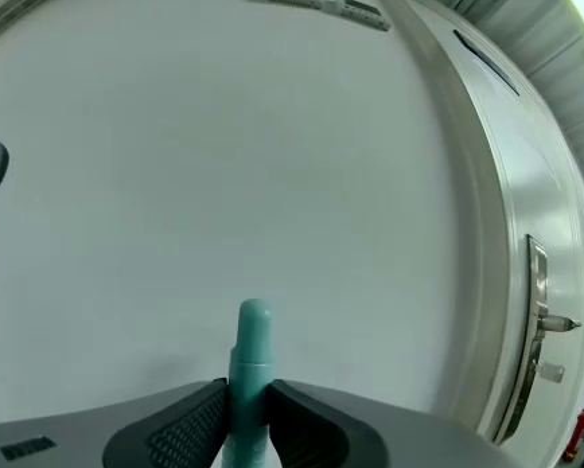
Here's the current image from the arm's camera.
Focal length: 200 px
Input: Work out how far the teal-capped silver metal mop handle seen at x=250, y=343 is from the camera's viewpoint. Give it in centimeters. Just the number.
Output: 8.7
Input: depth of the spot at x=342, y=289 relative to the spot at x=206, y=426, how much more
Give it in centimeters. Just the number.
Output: 9.1
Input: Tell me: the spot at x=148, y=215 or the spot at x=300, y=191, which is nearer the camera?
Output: spot at x=148, y=215
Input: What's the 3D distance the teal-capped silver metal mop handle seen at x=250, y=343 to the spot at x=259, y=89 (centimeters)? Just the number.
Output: 21.5
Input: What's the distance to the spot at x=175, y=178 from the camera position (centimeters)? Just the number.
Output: 13.8
